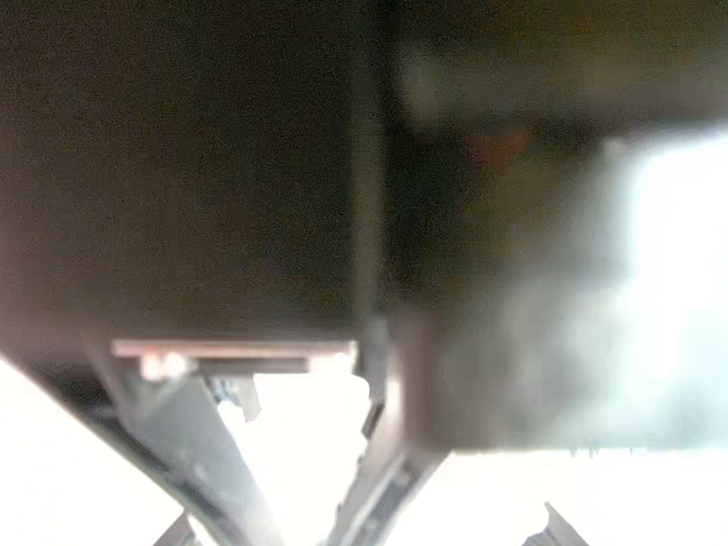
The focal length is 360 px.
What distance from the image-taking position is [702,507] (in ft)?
0.785

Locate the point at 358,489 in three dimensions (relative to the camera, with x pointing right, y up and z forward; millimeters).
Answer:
(-1, -39, 70)

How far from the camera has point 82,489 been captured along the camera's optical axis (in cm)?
15.5

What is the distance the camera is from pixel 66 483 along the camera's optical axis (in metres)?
0.154

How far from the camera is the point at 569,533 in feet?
0.224

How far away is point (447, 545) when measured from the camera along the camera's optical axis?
18.9 centimetres

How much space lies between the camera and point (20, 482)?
0.150 m

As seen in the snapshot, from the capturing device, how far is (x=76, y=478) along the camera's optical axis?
0.156m

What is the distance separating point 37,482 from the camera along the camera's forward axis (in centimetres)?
15.2

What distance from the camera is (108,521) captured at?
0.506 ft

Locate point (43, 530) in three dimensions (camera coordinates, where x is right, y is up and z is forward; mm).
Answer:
(-131, -98, 148)
